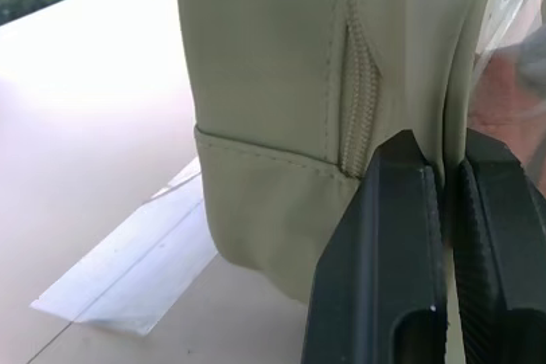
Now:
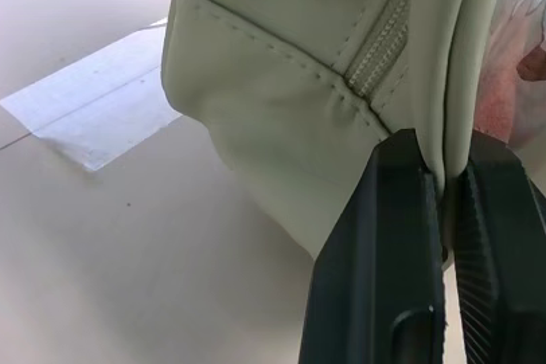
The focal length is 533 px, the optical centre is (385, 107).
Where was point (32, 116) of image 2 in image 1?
[69, 307]
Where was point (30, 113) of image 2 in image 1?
[65, 305]
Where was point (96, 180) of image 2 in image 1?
[149, 342]
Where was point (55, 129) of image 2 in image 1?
[95, 311]
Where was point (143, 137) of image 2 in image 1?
[180, 292]
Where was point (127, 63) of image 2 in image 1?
[142, 235]
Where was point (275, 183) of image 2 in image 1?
hidden
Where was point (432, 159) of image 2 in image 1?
on the gripper
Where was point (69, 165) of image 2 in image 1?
[119, 338]
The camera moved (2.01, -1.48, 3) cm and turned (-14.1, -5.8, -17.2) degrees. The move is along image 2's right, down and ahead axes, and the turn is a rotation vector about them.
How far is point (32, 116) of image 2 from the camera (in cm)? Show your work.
Same point in image 1: (69, 307)
Lens distortion: too large to triangulate
Depth: about 19.7 cm
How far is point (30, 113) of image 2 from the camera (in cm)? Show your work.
Same point in image 1: (65, 305)
Lens distortion: too large to triangulate
Depth: about 19.7 cm
